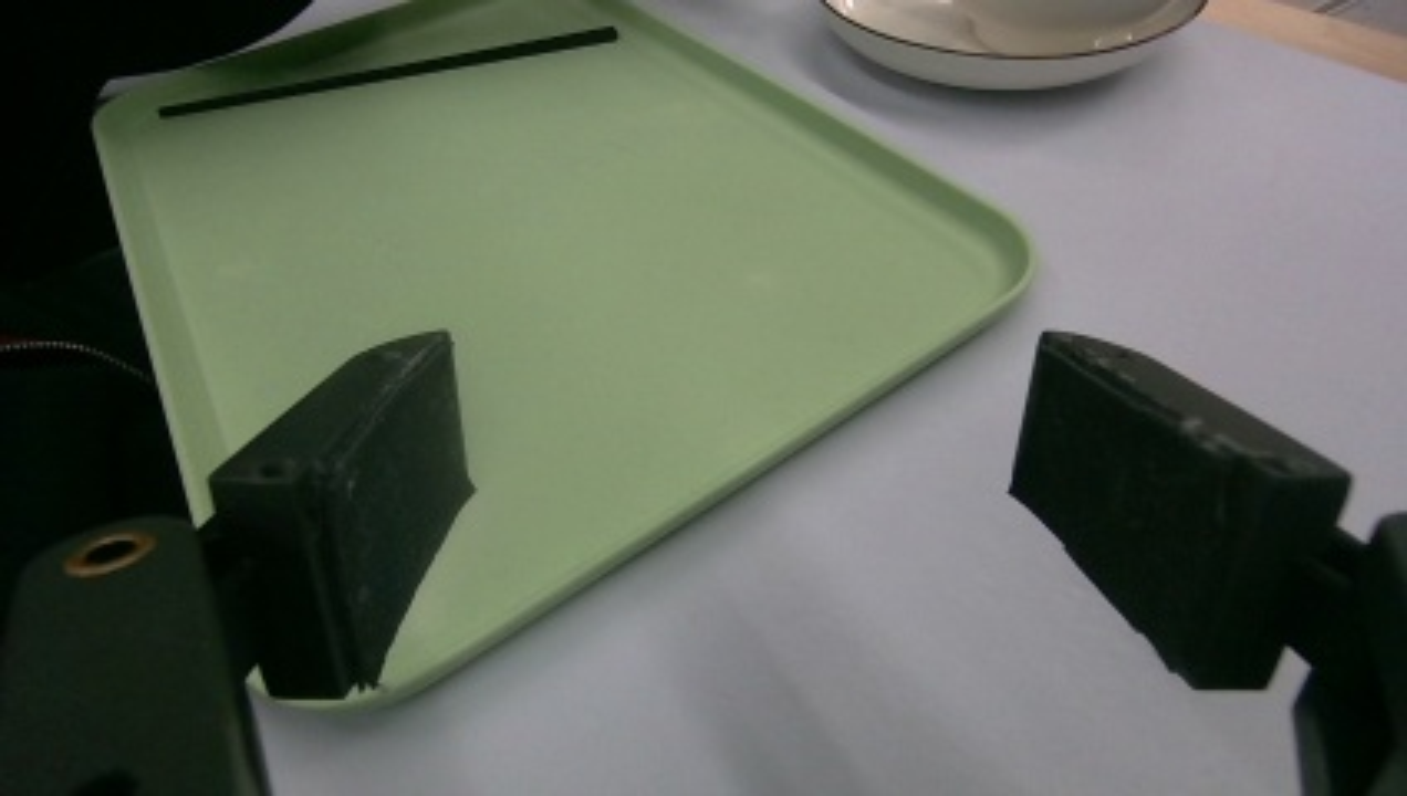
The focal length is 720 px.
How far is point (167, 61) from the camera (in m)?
0.386
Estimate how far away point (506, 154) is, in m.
0.321
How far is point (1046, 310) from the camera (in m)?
0.241
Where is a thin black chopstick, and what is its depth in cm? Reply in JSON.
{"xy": [592, 38], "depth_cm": 38.8}
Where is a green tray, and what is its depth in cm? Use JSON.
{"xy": [691, 266], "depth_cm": 26.3}
